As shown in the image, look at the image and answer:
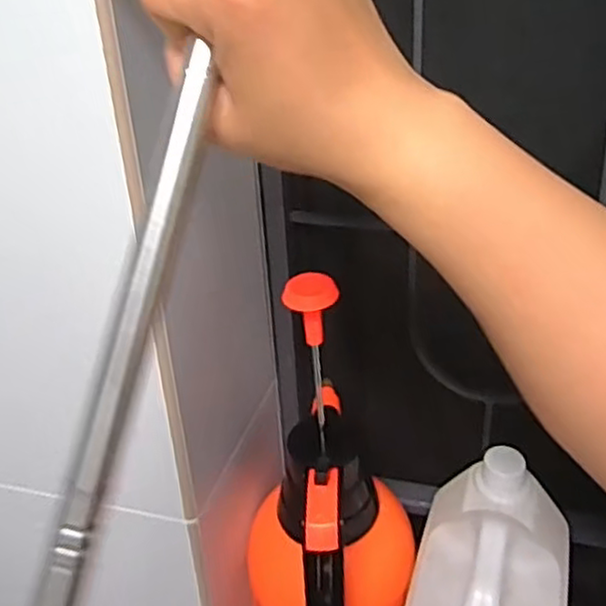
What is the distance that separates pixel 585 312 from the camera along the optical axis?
0.241 m

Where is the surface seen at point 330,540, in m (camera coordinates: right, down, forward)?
(0.017, 0.134, 0.420)

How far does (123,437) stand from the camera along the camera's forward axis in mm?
244

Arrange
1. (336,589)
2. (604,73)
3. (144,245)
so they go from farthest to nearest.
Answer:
(336,589) → (604,73) → (144,245)

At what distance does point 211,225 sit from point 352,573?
0.249 m

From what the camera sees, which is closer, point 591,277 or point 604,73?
point 591,277

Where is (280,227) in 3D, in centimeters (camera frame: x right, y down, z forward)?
(-1.5, -5.6, 48.4)

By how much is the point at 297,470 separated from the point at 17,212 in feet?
1.012

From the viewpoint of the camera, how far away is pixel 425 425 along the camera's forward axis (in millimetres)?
598

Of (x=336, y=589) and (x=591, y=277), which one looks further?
(x=336, y=589)

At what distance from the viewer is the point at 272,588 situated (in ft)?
1.628

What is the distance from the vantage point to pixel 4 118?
53.7 centimetres

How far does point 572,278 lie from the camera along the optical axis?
0.239 metres

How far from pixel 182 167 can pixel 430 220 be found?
91 millimetres

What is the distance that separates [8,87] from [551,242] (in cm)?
45.6

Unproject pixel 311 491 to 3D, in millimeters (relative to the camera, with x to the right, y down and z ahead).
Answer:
(7, 112, 439)

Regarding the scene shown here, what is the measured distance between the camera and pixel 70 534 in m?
0.238

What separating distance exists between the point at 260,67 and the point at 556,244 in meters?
0.121

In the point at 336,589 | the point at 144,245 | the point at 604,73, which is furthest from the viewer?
the point at 336,589

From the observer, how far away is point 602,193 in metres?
0.411

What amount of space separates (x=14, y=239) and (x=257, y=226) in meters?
0.218

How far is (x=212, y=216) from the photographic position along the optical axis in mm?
459

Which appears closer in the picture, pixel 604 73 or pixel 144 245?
pixel 144 245
